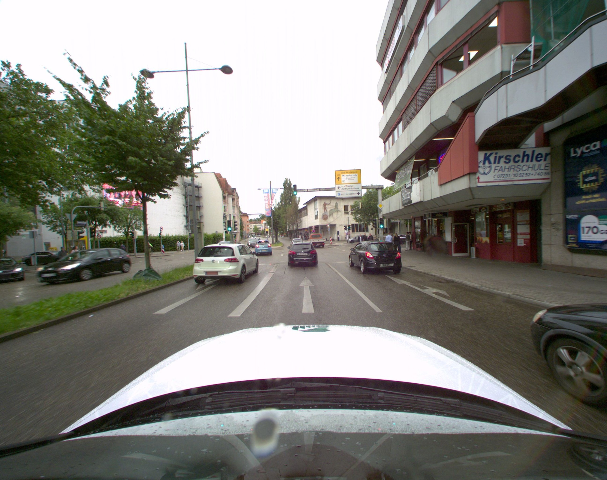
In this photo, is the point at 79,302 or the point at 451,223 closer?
the point at 79,302

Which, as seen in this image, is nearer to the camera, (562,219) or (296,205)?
(562,219)

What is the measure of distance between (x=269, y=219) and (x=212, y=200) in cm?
3484

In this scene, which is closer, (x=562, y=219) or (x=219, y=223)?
(x=562, y=219)

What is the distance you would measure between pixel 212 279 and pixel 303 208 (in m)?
61.9

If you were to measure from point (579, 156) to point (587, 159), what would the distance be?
25cm

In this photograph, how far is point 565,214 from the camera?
7675 mm

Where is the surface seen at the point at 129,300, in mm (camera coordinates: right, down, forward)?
(-4695, 1616, 5977)

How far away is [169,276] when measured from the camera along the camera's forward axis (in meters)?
8.75

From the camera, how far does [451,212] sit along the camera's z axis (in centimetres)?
1500

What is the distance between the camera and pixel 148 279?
8022mm

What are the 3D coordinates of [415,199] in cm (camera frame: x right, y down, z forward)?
(614, -217, 1290)

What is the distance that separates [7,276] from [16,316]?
13309mm

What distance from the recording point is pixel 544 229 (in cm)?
863

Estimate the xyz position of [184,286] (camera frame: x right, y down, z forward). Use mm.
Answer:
(-4264, 1614, 7861)

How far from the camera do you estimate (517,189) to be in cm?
849

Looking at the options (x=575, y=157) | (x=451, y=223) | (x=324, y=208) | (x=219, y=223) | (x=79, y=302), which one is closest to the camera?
(x=79, y=302)

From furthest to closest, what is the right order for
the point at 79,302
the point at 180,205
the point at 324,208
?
the point at 180,205 → the point at 324,208 → the point at 79,302

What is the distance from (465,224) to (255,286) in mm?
13984

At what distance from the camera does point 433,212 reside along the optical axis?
13597 mm

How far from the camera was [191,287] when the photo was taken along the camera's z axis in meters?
7.74

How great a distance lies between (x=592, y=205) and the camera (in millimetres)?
6931

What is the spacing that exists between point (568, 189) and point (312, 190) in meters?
14.1
